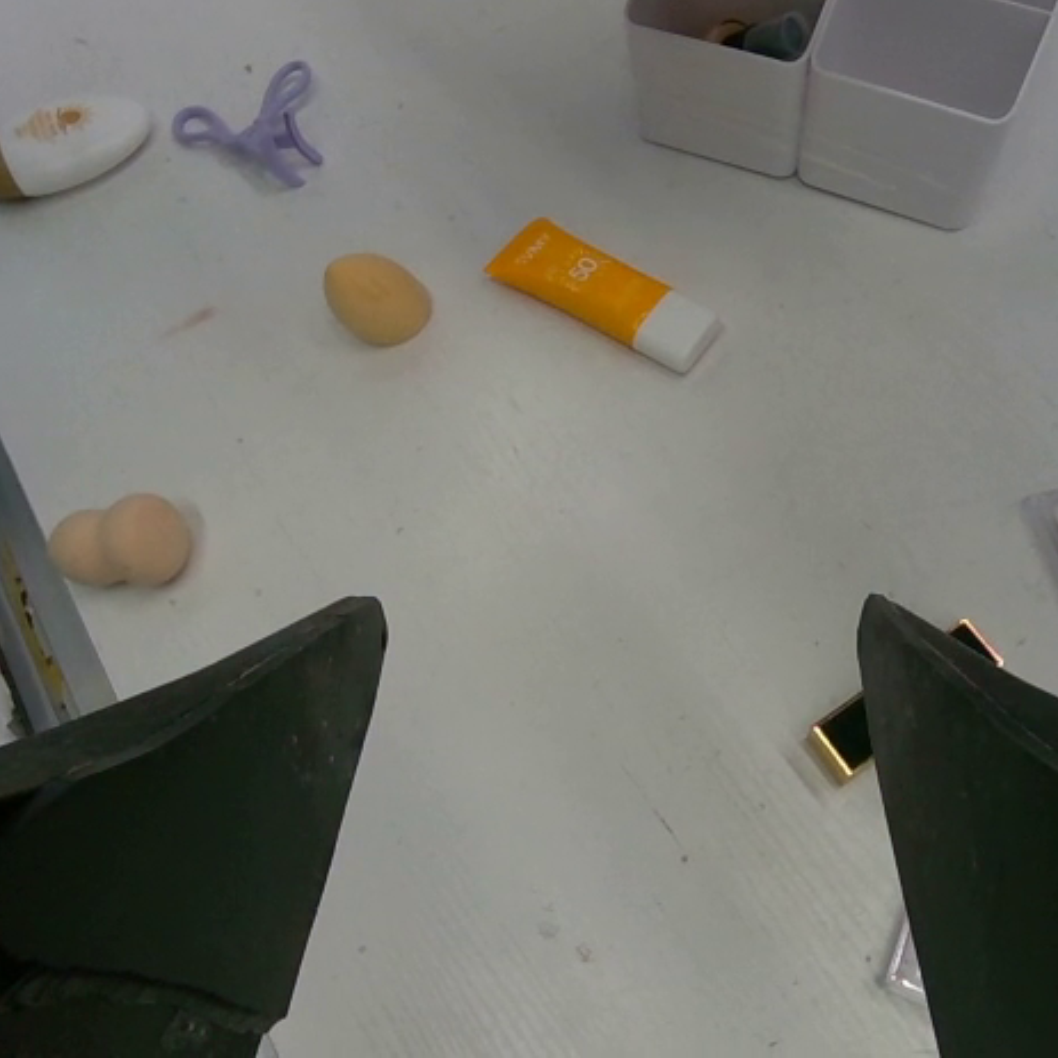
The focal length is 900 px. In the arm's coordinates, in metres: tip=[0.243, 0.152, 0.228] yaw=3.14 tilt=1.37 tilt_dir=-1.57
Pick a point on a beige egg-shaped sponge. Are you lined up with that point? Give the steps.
Beige egg-shaped sponge: at (145, 533)
Where the gripper would land if lowered vertically: (660, 829)
Gap right in the image: about -0.212 m
Gap up in the image: about 0.111 m
Image right, in the arm's axes = (cos(yaw), sin(yaw)) = (cos(3.14), sin(3.14)) = (-1.000, 0.002)
Image up, in the arm's axes = (-sin(yaw), cos(yaw)) = (-0.002, -1.000)
Move = gap right * image right + gap up * image up = -0.212 * (-1.000, 0.002) + 0.111 * (-0.002, -1.000) = (0.212, -0.111) m
Target = tip + move = (0.243, 0.152) + (0.212, -0.111) = (0.455, 0.041) m
Length of the move = sqrt(0.212^2 + (-0.111)^2) = 0.239 m
Lined up (within 0.02 m)? 0.239 >= 0.02, so no
